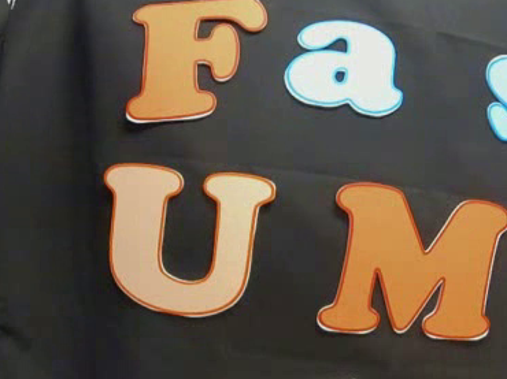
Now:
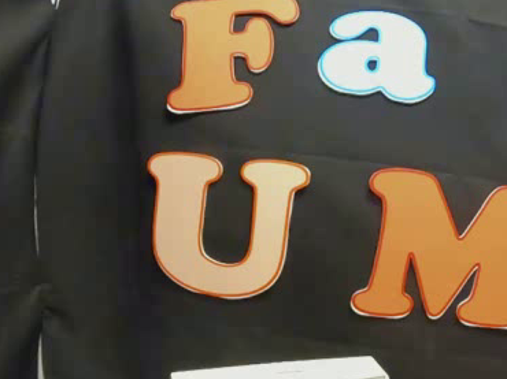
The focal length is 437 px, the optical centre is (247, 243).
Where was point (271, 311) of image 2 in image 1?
[235, 328]
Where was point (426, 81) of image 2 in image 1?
[394, 94]
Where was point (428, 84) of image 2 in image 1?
[395, 96]
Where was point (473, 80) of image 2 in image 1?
[440, 93]
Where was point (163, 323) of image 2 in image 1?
[122, 342]
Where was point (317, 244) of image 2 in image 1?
[282, 260]
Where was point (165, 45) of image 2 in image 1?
[125, 51]
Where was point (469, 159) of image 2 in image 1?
[434, 173]
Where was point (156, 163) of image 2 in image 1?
[113, 175]
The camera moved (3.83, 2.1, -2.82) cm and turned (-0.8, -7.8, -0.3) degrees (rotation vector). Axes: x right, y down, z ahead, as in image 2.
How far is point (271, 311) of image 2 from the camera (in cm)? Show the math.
Match in image 1: (235, 328)
Lens distortion: too large to triangulate
Depth ≈ 81.4 cm
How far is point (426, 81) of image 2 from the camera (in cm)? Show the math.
Match in image 1: (394, 94)
Lens distortion: too large to triangulate
Depth ≈ 75.2 cm
